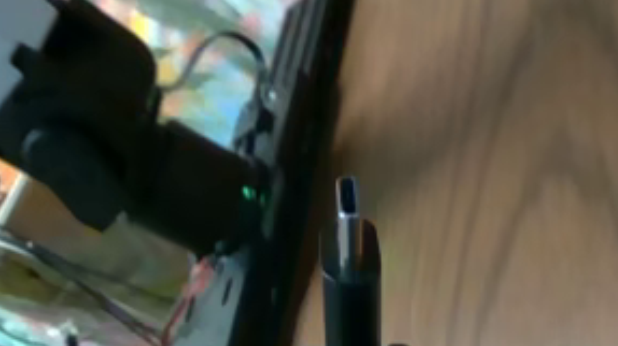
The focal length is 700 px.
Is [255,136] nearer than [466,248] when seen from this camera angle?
No

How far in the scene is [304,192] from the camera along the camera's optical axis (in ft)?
1.33

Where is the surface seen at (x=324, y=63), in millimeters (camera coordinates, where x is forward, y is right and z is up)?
(460, 10, 73)

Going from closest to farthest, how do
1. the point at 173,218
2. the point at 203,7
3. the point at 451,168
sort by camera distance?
the point at 451,168
the point at 173,218
the point at 203,7

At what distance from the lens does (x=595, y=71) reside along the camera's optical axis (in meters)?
0.26

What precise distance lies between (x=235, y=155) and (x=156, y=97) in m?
0.05

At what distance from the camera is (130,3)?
1129mm

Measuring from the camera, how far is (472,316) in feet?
0.84

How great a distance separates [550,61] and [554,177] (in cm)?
6.0

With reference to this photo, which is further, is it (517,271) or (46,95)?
(46,95)

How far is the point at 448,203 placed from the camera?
0.30 metres

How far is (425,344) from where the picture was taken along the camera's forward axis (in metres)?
0.27

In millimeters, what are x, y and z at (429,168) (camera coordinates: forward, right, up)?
(325, 57, 2)

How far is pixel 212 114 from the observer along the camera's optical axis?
132.4 centimetres

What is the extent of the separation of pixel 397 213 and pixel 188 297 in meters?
0.14

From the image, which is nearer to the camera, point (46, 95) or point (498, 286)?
point (498, 286)

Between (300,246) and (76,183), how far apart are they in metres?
0.12

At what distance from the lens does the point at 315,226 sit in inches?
15.28

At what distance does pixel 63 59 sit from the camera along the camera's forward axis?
330 mm

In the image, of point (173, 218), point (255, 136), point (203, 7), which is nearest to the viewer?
point (173, 218)

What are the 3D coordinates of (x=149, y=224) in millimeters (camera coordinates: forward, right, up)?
(373, -84, -27)

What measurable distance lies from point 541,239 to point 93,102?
0.21 meters

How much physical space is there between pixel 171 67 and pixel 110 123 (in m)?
0.92
